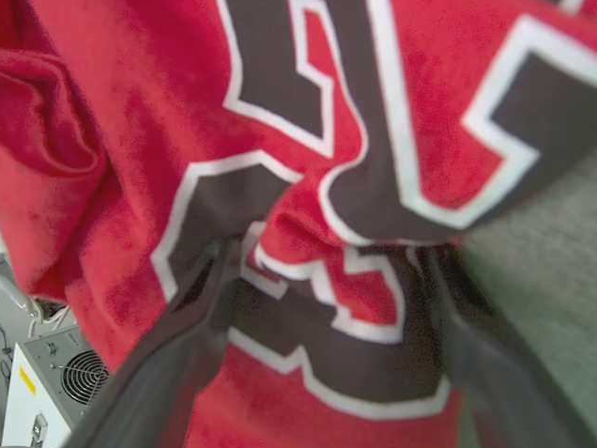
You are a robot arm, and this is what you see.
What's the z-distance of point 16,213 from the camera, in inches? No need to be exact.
5
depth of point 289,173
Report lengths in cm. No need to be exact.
10
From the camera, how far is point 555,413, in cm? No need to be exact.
6
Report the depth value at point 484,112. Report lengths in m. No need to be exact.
0.06
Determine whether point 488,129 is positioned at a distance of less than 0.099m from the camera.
Yes.
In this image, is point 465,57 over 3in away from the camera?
No.
